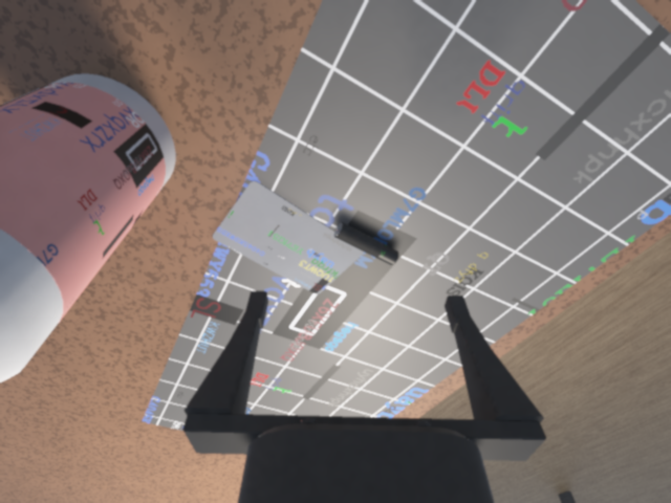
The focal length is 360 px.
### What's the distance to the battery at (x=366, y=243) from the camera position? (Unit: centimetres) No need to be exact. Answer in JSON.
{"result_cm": 22}

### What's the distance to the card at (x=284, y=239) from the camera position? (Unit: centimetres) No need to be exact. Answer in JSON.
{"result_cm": 23}

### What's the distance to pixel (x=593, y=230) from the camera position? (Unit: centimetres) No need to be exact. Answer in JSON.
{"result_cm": 23}

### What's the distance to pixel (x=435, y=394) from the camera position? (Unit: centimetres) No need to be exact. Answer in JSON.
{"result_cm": 36}

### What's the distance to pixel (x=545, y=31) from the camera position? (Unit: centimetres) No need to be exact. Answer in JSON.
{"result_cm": 16}

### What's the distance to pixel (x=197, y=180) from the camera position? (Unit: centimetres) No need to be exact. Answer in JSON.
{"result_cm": 21}

